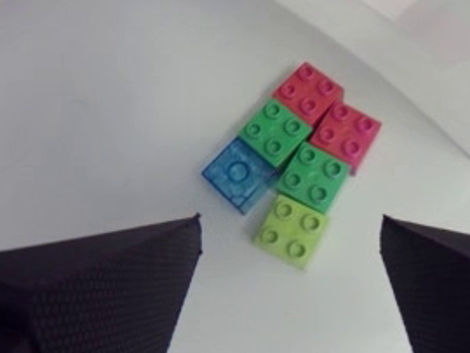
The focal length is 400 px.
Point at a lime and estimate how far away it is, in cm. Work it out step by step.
Position in the image: (293, 230)
Edge pixels: (265, 219), (317, 245)
Apparent span = √((317 − 265)² + (245 − 219)²) = 58 px
Actual span ≈ 3.1 cm
Depth = focal length × actual span ÷ apparent span = 400 × 3.1 ÷ 58 = 21.4 cm
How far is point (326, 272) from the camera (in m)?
0.214
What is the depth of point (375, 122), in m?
0.230
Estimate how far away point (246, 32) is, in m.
0.284
